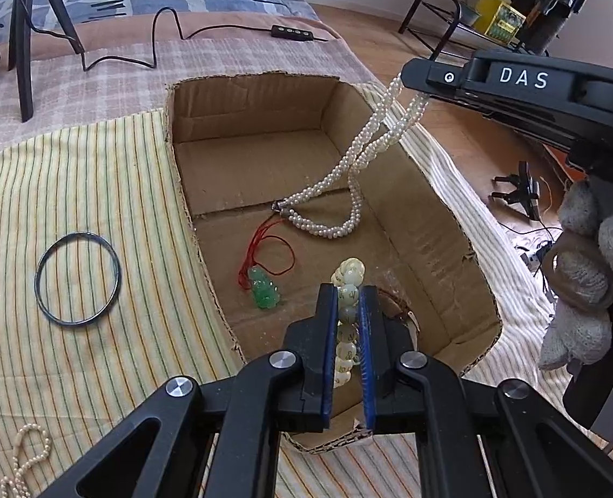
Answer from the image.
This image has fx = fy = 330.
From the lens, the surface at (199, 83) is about 9.0 in away.
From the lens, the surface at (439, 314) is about 9.8 in away.
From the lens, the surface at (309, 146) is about 12.0 in away.
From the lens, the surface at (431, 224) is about 9.7 in away.
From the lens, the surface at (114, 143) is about 9.8 in away.
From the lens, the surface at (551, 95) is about 2.9 in away.
